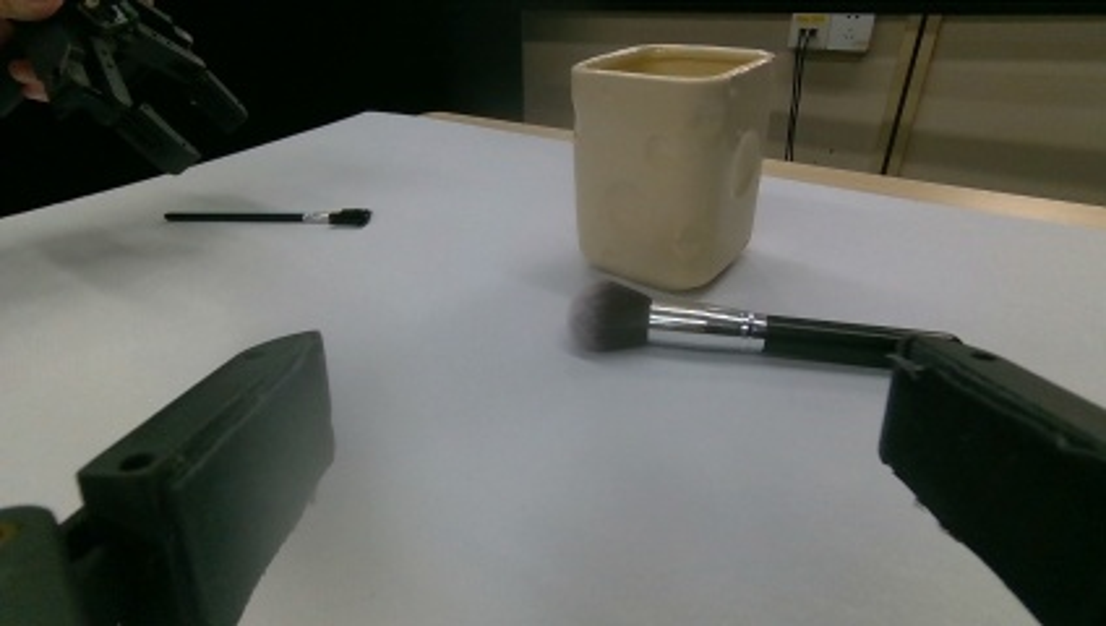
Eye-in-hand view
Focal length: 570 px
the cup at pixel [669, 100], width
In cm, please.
The cup at pixel [669, 100] has a width of 9.4 cm.
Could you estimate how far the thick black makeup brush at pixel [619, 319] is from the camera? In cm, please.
Seen from the camera, the thick black makeup brush at pixel [619, 319] lies at a depth of 25.2 cm.
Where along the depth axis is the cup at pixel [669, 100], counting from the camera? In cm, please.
The z-distance from the camera to the cup at pixel [669, 100] is 24.3 cm.
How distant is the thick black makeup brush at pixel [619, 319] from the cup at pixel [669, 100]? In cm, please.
The cup at pixel [669, 100] and the thick black makeup brush at pixel [619, 319] sit about 9.7 cm from each other.
